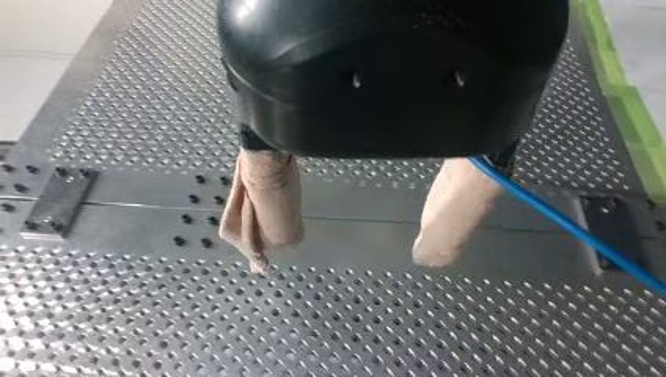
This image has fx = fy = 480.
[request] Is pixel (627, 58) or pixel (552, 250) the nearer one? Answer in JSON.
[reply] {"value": "pixel (552, 250)"}
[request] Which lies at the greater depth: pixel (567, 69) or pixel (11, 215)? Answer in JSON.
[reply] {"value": "pixel (567, 69)"}
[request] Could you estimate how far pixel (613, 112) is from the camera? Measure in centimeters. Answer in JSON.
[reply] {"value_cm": 65.6}
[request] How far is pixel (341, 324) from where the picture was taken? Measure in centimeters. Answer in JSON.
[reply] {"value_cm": 46.7}
